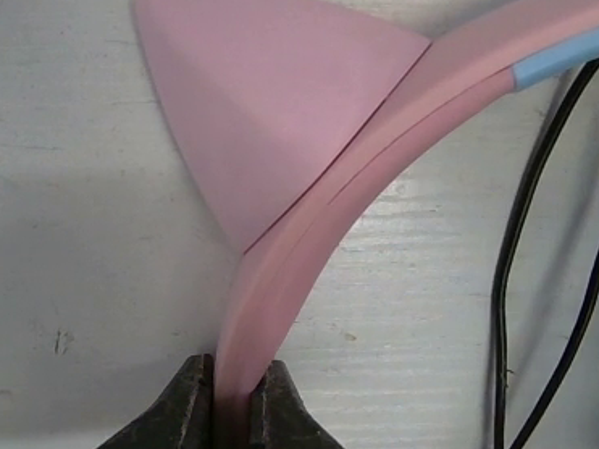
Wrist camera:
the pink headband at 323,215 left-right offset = Right by 1.6 cm.
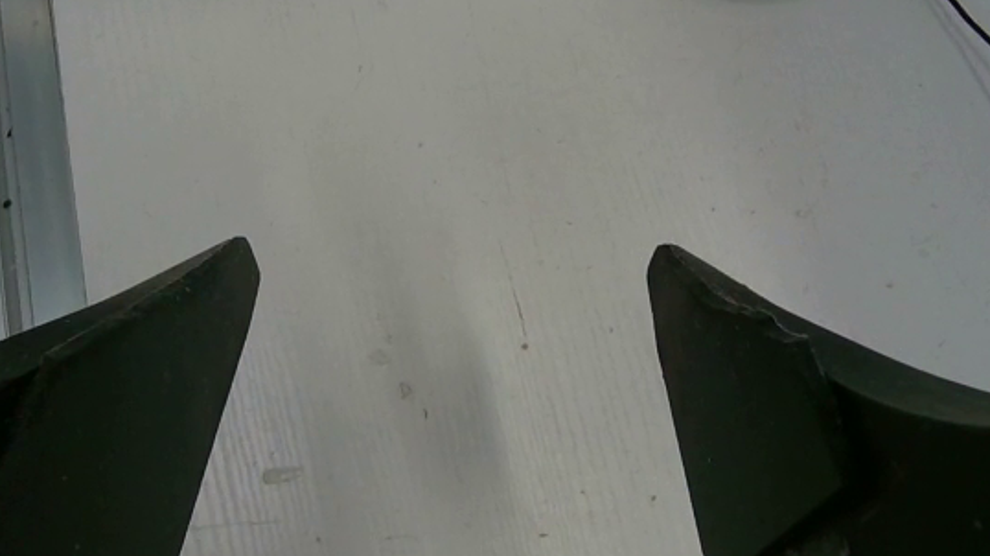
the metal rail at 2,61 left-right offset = Left by 18.6 cm.
